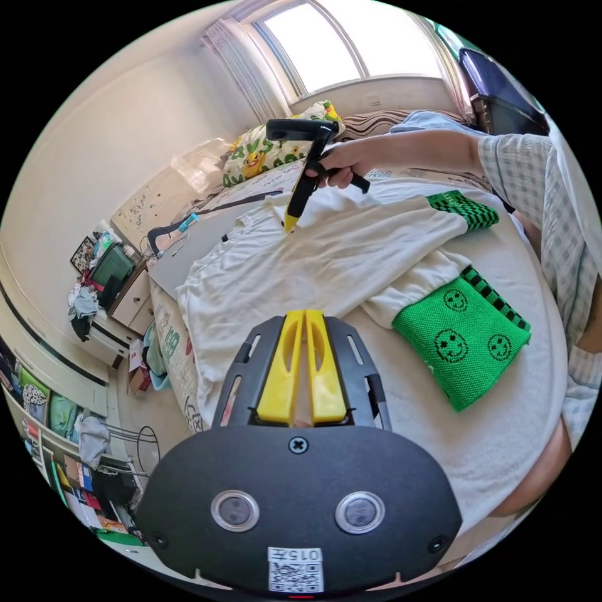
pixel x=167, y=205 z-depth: 58.7 in
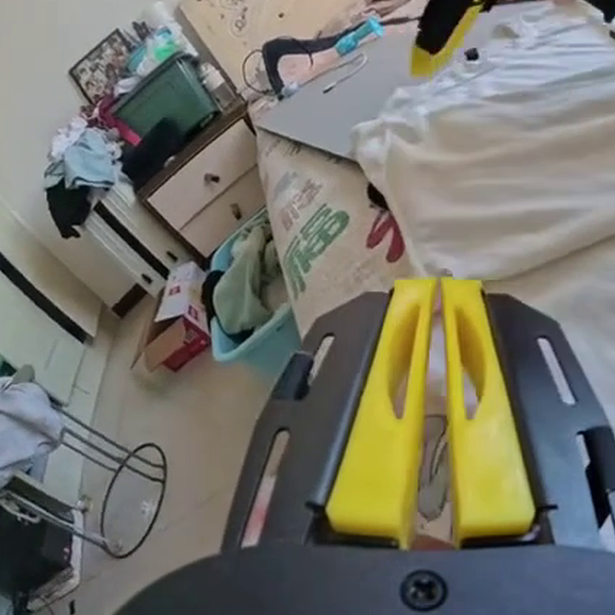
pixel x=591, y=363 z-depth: 6.0 in
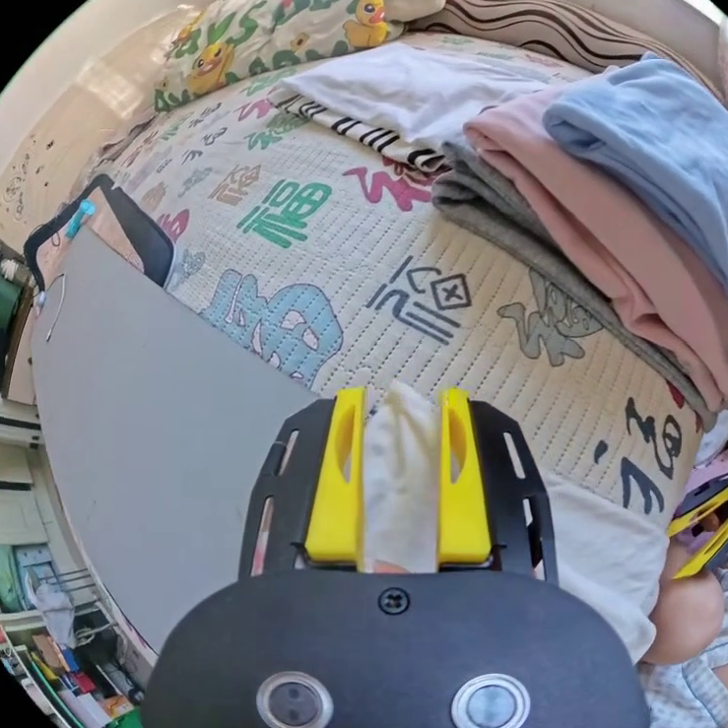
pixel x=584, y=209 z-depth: 6.1 in
